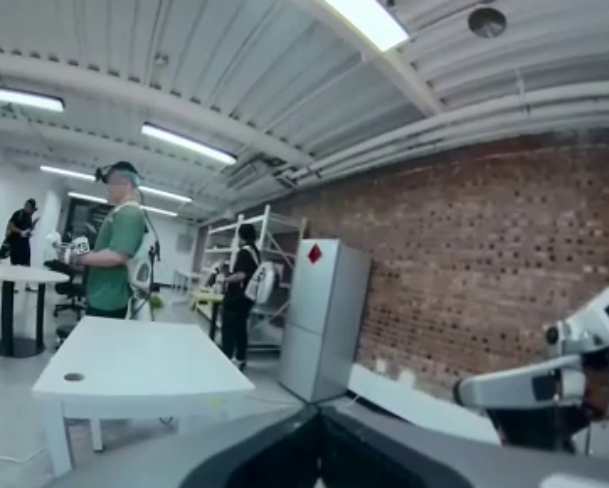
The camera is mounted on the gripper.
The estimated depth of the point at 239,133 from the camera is 2.77 metres.
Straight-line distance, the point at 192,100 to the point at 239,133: 0.62 metres.
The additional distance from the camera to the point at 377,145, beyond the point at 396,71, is 0.66 metres.
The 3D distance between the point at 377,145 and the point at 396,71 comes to 0.72 metres.
